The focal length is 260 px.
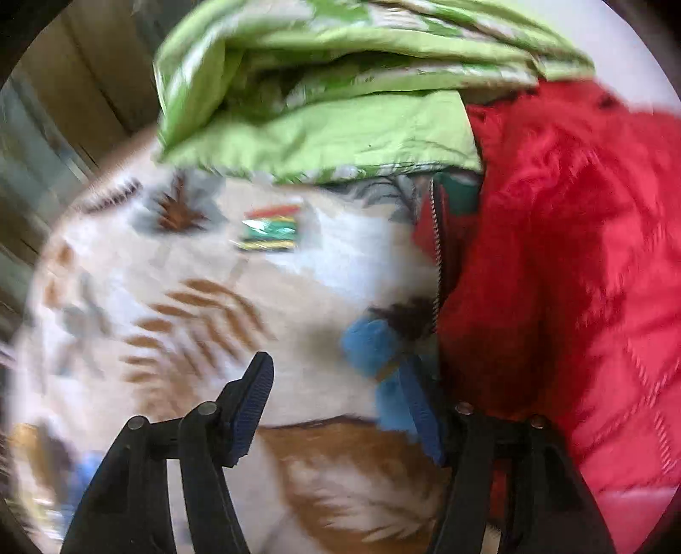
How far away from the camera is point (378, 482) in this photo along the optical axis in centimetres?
13.7

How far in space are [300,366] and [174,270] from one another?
0.15 meters

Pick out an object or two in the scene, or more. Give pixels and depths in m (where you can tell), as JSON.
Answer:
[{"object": "small striped packet", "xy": [268, 232], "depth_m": 0.196}, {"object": "folded green quilt", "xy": [324, 98], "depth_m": 0.183}, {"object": "red quilted garment", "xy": [575, 256]}]

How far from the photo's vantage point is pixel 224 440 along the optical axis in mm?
65

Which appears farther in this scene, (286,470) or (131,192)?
(131,192)

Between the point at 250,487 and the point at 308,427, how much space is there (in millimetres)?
66

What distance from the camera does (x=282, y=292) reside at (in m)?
0.18

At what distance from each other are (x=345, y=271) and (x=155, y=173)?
312 mm

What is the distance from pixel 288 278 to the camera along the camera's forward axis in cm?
18.6

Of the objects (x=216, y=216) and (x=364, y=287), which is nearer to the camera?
(x=364, y=287)

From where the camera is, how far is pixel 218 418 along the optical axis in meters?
0.07

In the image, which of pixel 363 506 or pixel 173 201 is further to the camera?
pixel 173 201

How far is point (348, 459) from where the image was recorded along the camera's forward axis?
144 millimetres

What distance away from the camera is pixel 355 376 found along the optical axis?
16.3cm

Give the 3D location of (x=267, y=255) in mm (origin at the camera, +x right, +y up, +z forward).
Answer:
(-55, 25, 196)

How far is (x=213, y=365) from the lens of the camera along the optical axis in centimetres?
17.0

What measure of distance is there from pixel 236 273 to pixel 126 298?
138mm

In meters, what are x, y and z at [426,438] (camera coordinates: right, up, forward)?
(0.029, -0.050, 0.074)
